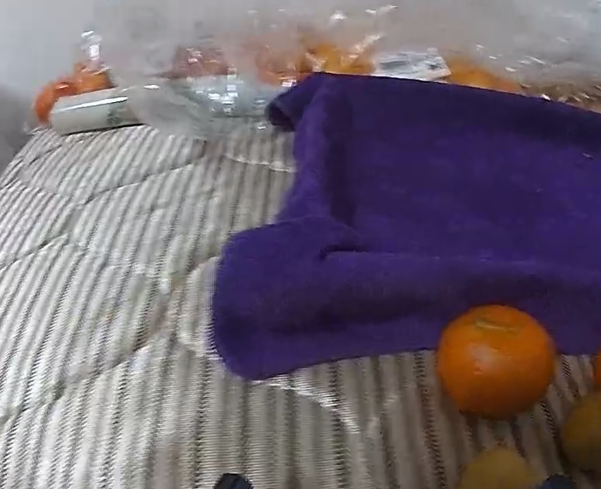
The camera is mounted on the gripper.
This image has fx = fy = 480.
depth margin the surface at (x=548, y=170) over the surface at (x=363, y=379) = 123 mm
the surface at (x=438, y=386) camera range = 159 mm
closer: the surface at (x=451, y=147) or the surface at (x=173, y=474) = the surface at (x=173, y=474)
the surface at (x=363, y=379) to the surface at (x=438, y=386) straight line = 27 mm
